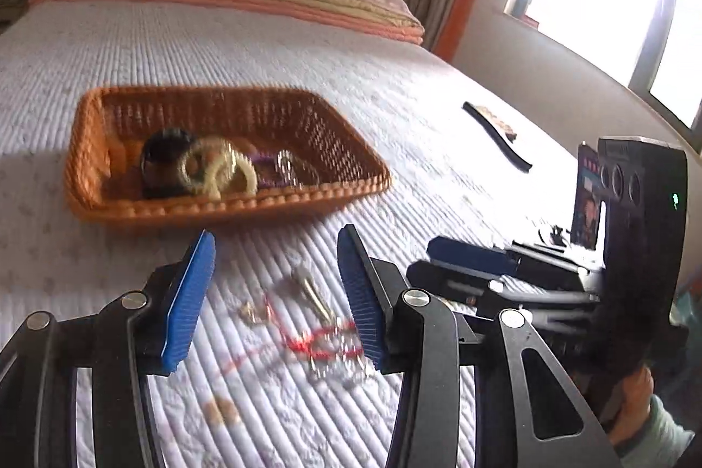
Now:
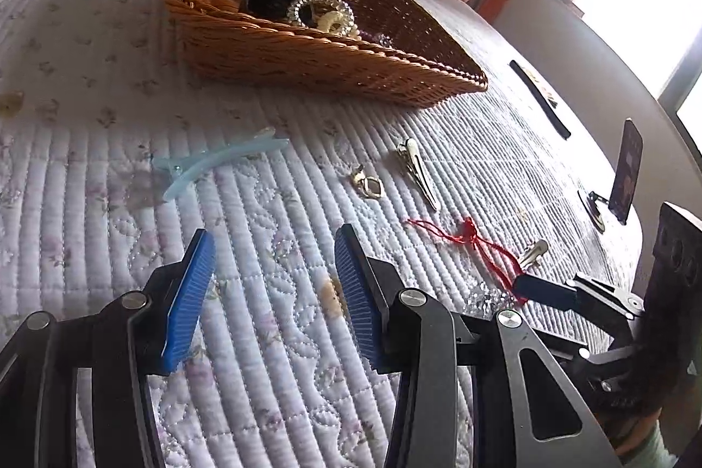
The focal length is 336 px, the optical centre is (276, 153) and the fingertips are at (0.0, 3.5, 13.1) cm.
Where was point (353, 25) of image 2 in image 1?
[239, 164]
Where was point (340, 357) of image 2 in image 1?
[222, 453]
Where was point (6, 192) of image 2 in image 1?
out of view
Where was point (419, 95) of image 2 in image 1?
[321, 208]
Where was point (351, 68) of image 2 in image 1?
[233, 215]
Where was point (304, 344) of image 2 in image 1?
[191, 443]
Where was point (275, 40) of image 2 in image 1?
[152, 219]
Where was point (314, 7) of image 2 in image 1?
[203, 154]
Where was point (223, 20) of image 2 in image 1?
[106, 212]
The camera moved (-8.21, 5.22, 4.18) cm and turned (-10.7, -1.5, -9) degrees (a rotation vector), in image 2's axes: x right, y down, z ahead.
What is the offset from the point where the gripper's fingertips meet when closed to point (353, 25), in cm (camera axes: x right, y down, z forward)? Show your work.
Match in image 1: (239, 164)
Lens distortion: small
With the camera's turn undone = (239, 164) rotated by (10.7, 1.5, 9) degrees = (251, 96)
Parallax in x = 251 − 353 = -102 px
Pixels from centre = 251 − 276 = -25 px
Depth = (focal length × move right − pixels from centre × move ahead) ÷ parallax = (336 × (-8.21) − (-25) × 4.18) ÷ (-102) = (-2758.56 − (-104.5)) ÷ (-102) = -2654.06 ÷ (-102) = 26.0 cm
Right of the camera ≈ 6.4 cm
Down from the camera ≈ -10.7 cm
From the fingertips = (right, down, depth) − fingertips = (6.4, -10.7, 26.0) − (0.0, 3.5, 13.1) = (6.4, -14.2, 12.9) cm
Between the fingers? no
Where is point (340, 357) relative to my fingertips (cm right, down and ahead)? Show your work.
Match in image 1: (222, 453)
Lens distortion: too large to triangulate
Depth by eye ≈ 12.7 cm
Right of the camera ≈ 2.8 cm
Down from the camera ≈ 9.0 cm
From the fingertips = (right, down, depth) − fingertips = (2.8, 9.0, 12.7) − (0.0, 3.5, 13.1) = (2.8, 5.5, -0.4) cm
Between the fingers? no
